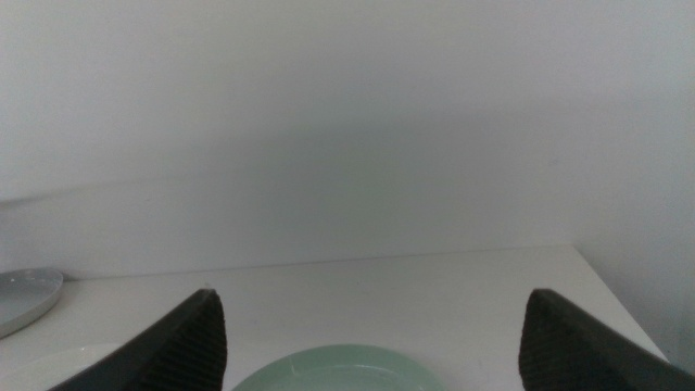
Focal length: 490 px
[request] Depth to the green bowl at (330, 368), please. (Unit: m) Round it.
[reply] That's 0.44 meters.
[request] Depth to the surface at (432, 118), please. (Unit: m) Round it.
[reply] That's 0.60 meters.
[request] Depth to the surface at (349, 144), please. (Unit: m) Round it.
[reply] That's 0.62 meters.
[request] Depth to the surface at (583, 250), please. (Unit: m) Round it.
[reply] That's 0.64 meters.
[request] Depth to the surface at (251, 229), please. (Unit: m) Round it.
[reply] That's 0.67 meters.
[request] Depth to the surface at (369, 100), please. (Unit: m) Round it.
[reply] That's 0.60 meters.
